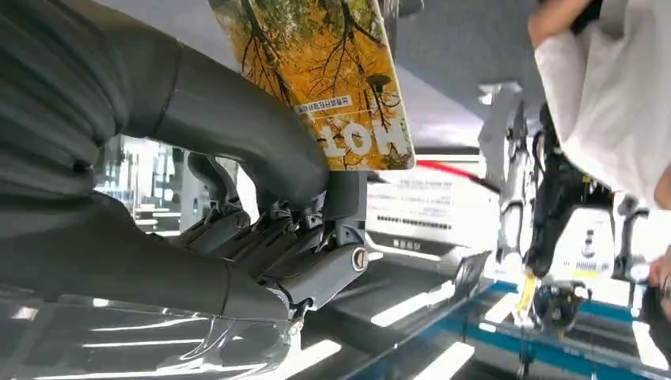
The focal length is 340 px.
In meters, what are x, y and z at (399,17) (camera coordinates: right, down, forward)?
(0.376, -1.041, 2.027)

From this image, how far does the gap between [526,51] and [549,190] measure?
1249mm

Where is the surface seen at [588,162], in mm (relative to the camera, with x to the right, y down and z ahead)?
(477, -57, 641)

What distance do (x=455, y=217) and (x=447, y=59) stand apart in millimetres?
4809

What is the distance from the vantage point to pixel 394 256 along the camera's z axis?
7.785 m

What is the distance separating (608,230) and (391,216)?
248.90 inches

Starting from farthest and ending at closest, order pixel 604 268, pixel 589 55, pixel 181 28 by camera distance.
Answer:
pixel 181 28 > pixel 604 268 > pixel 589 55

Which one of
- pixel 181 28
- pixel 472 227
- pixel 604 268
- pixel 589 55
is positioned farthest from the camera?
pixel 472 227

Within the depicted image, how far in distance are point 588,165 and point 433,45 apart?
6.616ft

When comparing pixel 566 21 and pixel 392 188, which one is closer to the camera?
pixel 566 21

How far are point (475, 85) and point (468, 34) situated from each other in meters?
1.084

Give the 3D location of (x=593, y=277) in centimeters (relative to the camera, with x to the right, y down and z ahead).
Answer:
(116.4, 38.3, 153.0)

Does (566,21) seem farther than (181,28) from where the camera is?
No

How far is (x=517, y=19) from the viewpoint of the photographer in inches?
76.89

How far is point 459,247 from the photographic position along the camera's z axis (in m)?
6.777

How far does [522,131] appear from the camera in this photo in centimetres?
161.5

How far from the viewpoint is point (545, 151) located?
166.3 cm

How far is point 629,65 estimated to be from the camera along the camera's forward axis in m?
0.594

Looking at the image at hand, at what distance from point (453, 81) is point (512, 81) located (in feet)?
1.622

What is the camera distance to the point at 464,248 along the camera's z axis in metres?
6.737

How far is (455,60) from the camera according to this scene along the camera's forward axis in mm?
2628

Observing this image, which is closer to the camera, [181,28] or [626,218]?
[626,218]

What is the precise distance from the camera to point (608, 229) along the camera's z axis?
1507 mm
